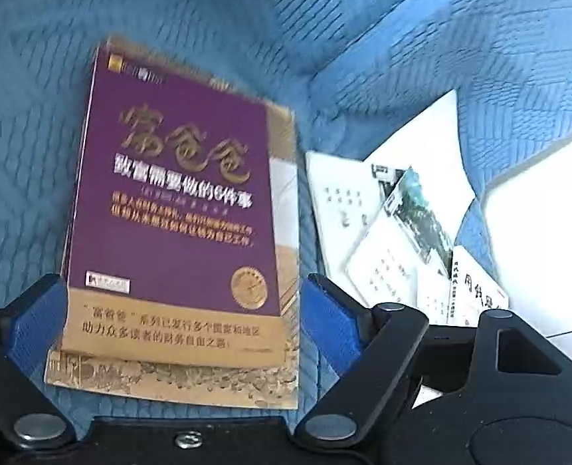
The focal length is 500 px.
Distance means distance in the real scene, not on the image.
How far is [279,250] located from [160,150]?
130 millimetres

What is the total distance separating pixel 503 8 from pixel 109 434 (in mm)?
486

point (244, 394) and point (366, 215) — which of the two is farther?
point (366, 215)

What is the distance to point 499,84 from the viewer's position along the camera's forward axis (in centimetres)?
55.2

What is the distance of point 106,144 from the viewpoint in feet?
1.03

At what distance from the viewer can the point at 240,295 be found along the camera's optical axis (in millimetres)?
355

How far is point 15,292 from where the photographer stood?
0.873ft

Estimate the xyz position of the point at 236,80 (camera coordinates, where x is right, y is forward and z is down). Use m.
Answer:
(-0.043, 0.442, -0.138)

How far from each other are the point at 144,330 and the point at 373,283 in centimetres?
26.3

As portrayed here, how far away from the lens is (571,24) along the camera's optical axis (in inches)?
17.49

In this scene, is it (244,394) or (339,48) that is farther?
(339,48)

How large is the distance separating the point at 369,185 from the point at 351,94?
0.322ft

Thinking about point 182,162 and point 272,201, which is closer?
point 182,162

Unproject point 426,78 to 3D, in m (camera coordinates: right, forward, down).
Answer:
(0.163, 0.526, -0.165)

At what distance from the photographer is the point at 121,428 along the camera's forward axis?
6.3cm

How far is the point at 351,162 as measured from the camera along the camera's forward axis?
1.711 ft

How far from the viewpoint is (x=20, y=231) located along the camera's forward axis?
276 millimetres
